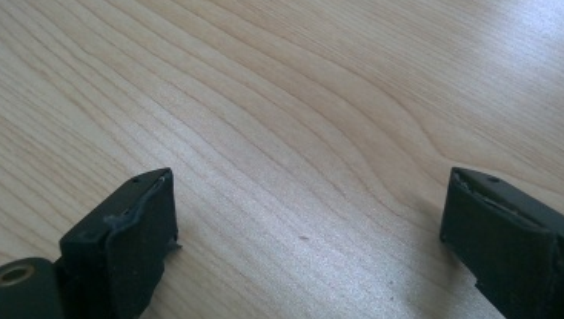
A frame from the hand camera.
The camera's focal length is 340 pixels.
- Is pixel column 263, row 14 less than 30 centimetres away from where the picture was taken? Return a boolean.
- true
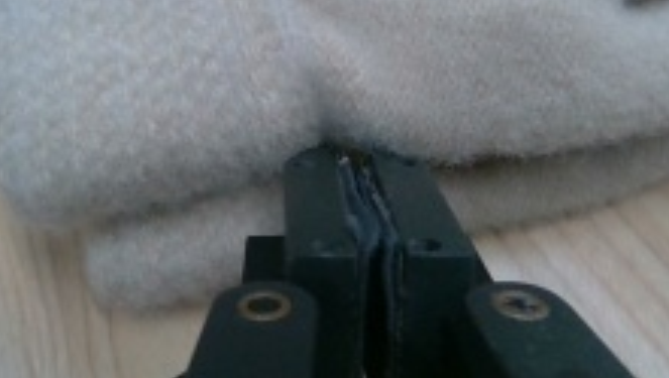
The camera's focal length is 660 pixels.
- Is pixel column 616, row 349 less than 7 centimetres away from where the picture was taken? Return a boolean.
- false
